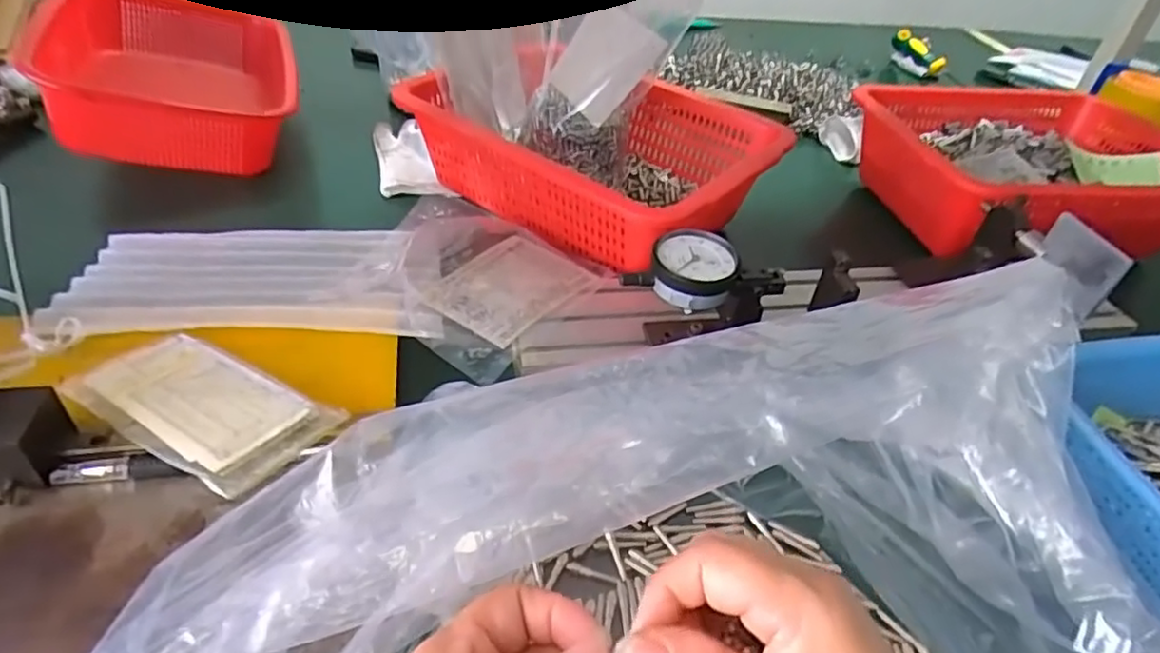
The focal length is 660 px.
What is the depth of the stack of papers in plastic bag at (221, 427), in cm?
36.8
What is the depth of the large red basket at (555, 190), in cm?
59.7
